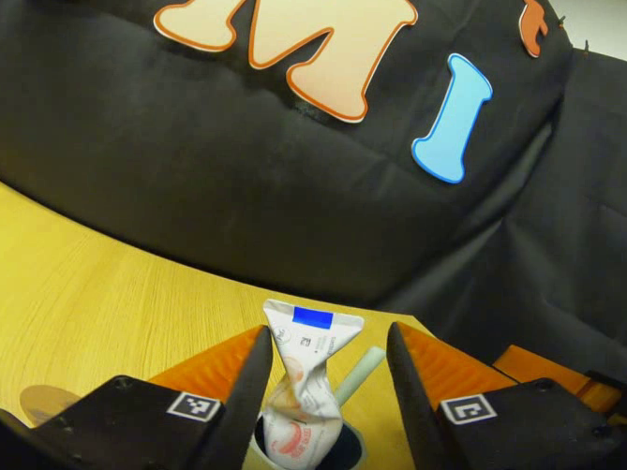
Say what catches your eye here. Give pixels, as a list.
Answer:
- pale green toothbrush handle (360, 374)
- wooden table (46, 298)
- brown coaster (44, 399)
- white toothpaste tube (302, 401)

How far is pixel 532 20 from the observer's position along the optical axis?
426 millimetres

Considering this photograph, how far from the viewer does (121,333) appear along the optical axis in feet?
0.769

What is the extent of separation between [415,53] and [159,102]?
42.0cm

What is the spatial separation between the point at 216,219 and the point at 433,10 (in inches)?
22.64

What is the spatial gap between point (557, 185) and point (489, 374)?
0.802 m

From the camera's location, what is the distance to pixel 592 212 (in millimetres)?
508

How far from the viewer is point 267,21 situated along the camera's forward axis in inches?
11.82

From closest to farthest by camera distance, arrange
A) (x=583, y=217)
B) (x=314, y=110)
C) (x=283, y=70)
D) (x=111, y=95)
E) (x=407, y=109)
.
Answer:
(x=111, y=95) < (x=283, y=70) < (x=314, y=110) < (x=407, y=109) < (x=583, y=217)

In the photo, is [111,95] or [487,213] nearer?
[111,95]

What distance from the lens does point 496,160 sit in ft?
1.894

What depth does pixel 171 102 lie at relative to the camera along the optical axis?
12.61 inches

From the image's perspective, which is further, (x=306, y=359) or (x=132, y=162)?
(x=132, y=162)

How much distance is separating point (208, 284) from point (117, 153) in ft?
0.794

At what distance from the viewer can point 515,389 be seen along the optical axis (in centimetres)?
6.4

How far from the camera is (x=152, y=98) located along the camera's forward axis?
1.009 ft

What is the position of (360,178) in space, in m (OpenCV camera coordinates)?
(0.076, -0.104, 0.475)

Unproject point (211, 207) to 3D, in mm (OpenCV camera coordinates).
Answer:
(-148, -42, 414)
